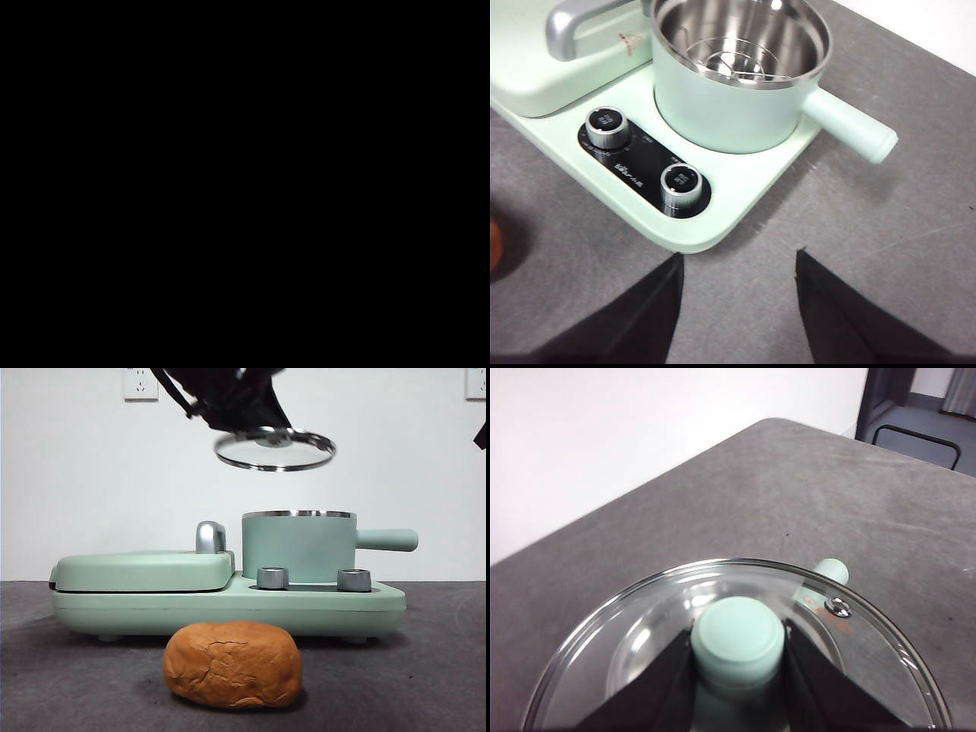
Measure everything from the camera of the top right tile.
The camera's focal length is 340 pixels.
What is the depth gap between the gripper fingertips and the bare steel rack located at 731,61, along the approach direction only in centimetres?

approx. 27.1 centimeters

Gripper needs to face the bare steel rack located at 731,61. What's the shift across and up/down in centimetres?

left 0.8 centimeters; up 5.9 centimeters

